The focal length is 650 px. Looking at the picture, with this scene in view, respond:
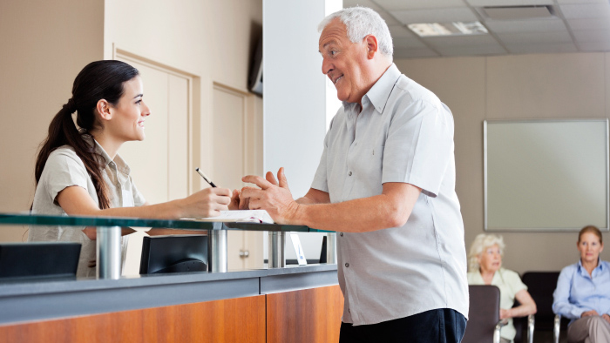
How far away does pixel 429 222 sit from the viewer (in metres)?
1.66

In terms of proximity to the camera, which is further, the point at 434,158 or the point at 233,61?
the point at 233,61

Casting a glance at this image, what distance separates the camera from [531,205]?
753cm

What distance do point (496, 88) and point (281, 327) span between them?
6448 millimetres

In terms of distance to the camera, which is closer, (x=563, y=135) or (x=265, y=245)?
(x=265, y=245)

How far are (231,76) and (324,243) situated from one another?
3295 mm

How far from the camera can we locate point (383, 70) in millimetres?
1847

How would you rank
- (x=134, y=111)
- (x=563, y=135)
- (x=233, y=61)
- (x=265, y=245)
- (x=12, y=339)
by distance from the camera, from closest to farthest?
1. (x=12, y=339)
2. (x=134, y=111)
3. (x=265, y=245)
4. (x=233, y=61)
5. (x=563, y=135)

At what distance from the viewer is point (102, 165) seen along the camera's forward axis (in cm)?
216

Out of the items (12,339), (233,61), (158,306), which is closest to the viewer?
(12,339)

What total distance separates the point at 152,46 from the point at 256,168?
5.90 ft

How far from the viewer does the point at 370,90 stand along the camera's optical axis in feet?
5.86

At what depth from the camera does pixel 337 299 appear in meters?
2.40

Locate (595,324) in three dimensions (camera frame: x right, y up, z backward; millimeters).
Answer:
(2425, -1276, -5383)

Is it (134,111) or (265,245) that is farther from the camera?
(265,245)

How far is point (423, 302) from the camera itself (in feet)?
5.33

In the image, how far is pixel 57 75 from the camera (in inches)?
162

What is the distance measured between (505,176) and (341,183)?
6.24m

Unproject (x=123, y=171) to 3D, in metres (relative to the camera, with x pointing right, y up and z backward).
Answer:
(-0.65, 0.00, -2.30)

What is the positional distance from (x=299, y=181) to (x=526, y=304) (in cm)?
308

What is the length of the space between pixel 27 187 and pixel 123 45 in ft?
3.55

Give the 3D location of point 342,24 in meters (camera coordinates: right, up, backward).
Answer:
(0.10, 0.41, -1.82)

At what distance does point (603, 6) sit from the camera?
19.3 feet
